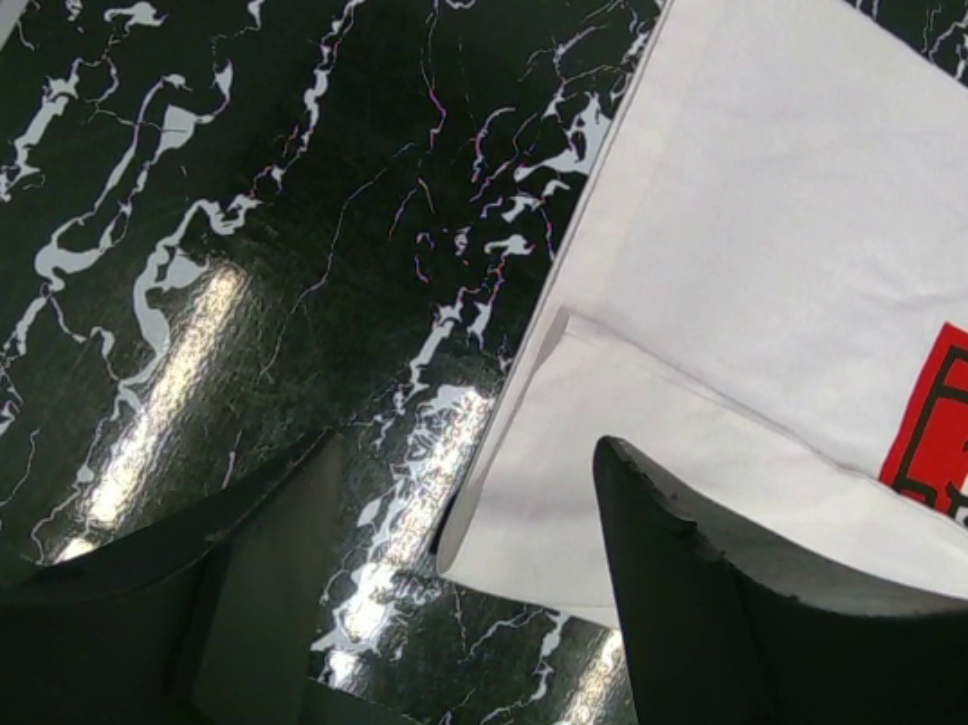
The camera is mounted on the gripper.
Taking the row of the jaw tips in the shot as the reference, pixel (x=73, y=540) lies below it.
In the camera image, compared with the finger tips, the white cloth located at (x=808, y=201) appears higher.
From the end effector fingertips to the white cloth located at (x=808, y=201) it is 0.299 m.
